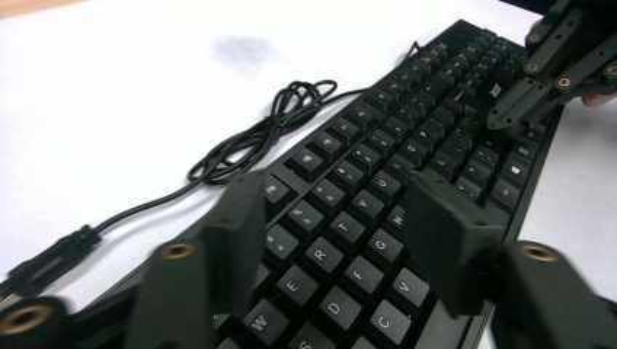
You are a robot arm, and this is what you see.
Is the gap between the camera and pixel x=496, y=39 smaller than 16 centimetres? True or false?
False
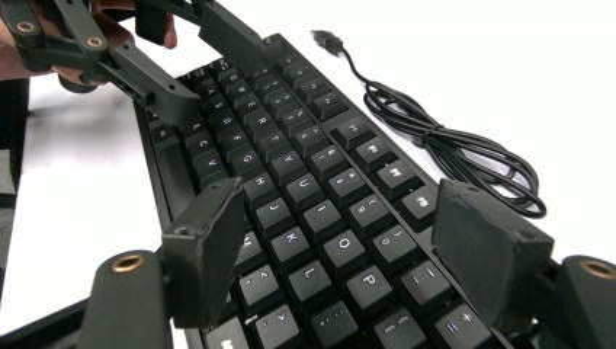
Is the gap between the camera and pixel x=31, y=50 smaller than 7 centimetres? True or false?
False
